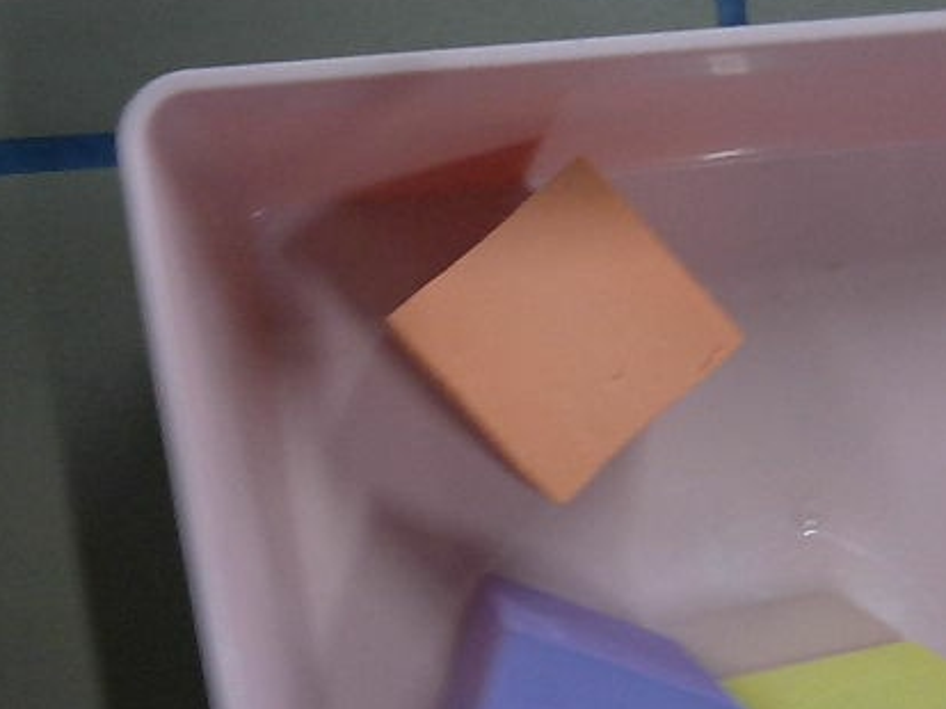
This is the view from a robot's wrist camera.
0.03 m wide hole, the orange block @ (565, 328) pass or not
[A] Yes
[B] No
[B]
